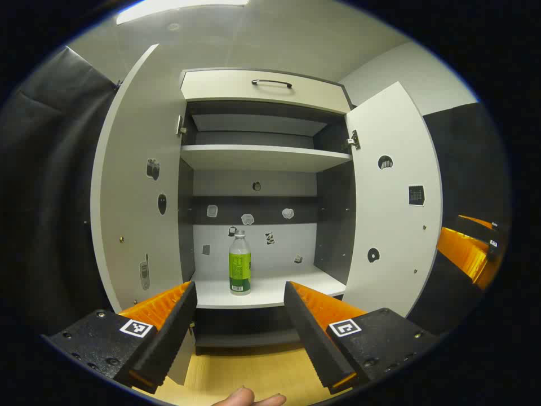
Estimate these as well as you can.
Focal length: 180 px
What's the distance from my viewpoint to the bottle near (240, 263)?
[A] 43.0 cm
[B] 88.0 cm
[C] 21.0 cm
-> [A]
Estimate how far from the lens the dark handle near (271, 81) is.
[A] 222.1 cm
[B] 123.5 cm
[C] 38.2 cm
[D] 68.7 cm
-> [C]
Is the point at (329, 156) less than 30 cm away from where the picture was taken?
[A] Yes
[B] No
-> [B]
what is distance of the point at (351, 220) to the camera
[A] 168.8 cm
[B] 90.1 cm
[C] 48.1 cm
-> [C]
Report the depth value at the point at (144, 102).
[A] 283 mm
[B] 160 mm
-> [B]
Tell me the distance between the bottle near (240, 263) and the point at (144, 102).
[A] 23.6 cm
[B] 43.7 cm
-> [B]
